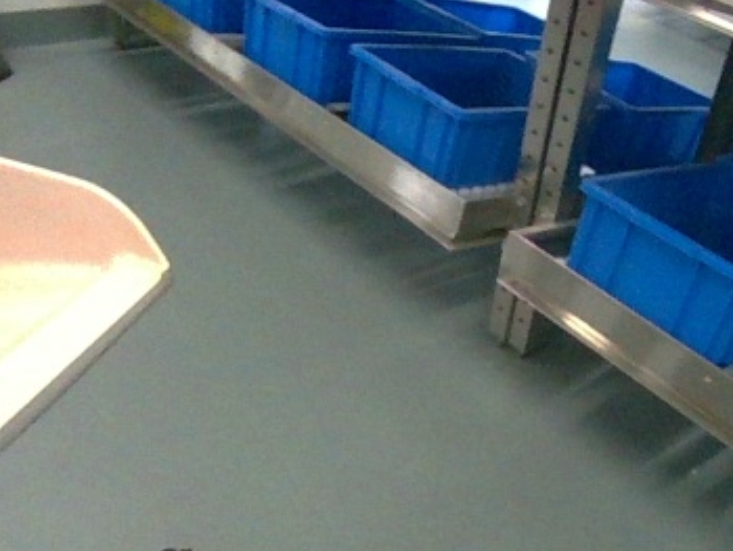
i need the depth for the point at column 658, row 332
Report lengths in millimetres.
1259mm

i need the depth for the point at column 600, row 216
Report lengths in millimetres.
1344mm

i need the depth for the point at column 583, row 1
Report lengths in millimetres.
1381mm

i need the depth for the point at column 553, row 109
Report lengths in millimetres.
1496mm

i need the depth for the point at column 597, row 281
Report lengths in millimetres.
1374mm

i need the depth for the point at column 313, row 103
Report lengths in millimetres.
1891mm

